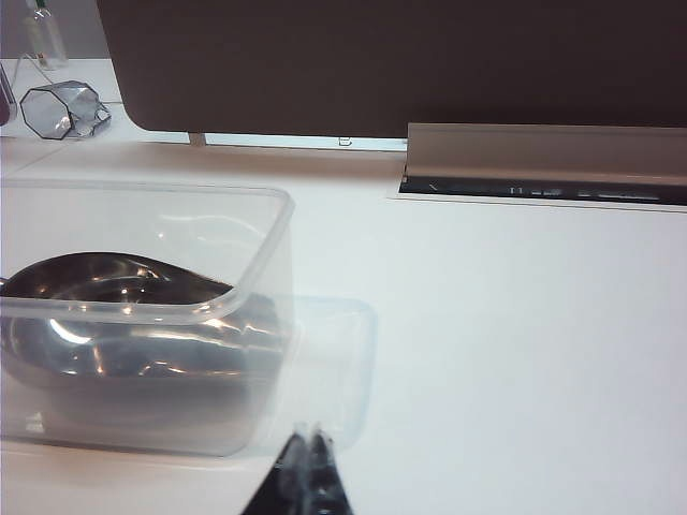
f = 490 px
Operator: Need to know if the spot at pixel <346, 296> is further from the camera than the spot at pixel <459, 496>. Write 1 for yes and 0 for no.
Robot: 1
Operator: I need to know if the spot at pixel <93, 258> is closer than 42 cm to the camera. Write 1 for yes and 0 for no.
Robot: 1
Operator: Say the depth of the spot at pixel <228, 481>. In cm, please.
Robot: 25.3 cm.
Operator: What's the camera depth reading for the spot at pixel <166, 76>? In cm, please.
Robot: 66.3 cm.
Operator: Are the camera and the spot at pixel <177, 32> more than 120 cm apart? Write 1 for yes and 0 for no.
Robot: 0
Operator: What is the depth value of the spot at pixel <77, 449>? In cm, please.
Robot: 27.2 cm.
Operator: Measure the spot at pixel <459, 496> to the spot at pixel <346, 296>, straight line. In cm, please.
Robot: 18.0 cm.
